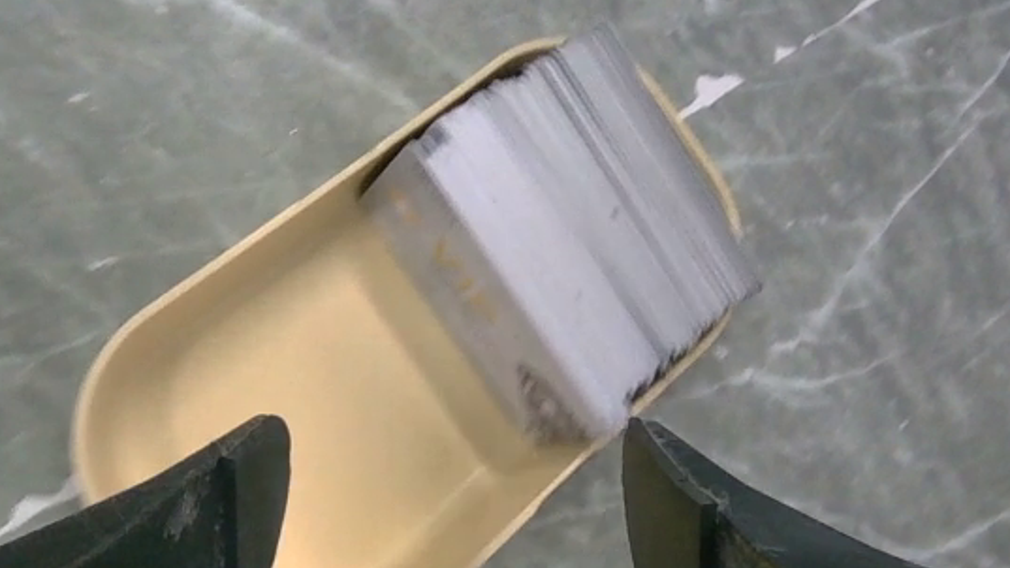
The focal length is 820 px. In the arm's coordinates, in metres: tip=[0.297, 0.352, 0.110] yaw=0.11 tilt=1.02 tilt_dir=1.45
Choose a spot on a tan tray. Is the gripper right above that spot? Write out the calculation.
Tan tray: pixel (296, 333)
Going straight down, the gripper lands at: (350, 431)
Offset right in the image ~ -0.017 m
Offset up in the image ~ 0.028 m
Image right, in the arm's axes = (cos(yaw), sin(yaw)) = (cos(0.11), sin(0.11)) = (0.994, 0.110)
Image up, in the arm's axes = (-sin(yaw), cos(yaw)) = (-0.110, 0.994)
Move = offset right * image right + offset up * image up = -0.017 * (0.994, 0.110) + 0.028 * (-0.110, 0.994) = (-0.020, 0.026) m
Goal = tip + move = (0.297, 0.352) + (-0.020, 0.026) = (0.277, 0.378) m
Distance to move = sqrt((-0.020)**2 + 0.026**2) = 0.033 m
Lined up (within 0.02 m)? 0.033 >= 0.02, so no
